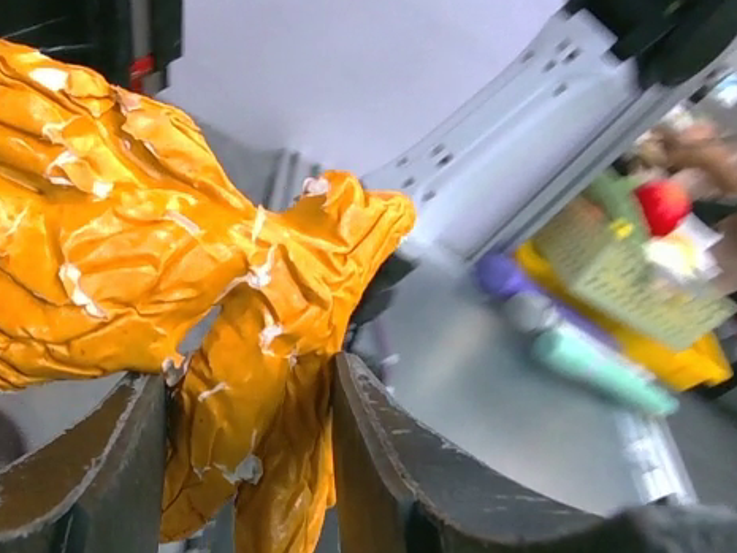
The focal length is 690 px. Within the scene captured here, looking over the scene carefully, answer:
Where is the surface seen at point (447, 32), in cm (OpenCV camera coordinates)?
(8.1, -25.9, 74.9)

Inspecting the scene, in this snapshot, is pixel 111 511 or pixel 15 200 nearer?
pixel 111 511

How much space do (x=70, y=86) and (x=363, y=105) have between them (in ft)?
2.323

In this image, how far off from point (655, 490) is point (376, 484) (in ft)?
2.696

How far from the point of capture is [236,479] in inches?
5.14

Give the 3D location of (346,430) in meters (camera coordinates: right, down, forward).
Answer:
(-0.004, 0.024, 0.108)

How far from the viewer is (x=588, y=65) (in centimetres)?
47.0

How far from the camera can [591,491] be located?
73.8cm

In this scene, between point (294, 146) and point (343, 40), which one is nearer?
point (343, 40)

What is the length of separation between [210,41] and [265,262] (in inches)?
26.66

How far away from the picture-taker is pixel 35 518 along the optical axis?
0.058 meters

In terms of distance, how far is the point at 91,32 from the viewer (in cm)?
20.1

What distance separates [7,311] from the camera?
0.107 m

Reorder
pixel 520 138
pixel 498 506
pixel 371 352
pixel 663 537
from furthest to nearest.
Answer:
pixel 371 352
pixel 520 138
pixel 498 506
pixel 663 537

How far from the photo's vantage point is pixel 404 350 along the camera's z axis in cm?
69.9

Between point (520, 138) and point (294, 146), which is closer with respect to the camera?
point (520, 138)

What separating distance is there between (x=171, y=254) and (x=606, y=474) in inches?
29.55

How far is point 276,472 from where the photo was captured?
134 mm

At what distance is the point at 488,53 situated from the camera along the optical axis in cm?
76.8

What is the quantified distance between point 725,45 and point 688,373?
638 millimetres

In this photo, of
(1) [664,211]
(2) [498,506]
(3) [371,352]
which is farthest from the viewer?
(1) [664,211]

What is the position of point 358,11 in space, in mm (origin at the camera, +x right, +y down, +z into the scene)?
(-12, -278, 727)

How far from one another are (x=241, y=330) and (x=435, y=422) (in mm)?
547
